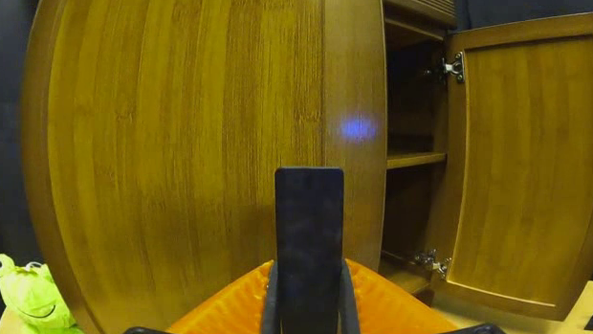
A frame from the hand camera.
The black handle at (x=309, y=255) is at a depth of 13 cm.
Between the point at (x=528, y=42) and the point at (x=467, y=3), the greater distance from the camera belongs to the point at (x=467, y=3).
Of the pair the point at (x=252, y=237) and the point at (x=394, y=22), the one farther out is the point at (x=394, y=22).
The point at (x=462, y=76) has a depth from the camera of 39 cm.
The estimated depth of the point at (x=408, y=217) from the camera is 53 cm.
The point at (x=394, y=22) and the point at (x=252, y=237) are 36 cm apart.
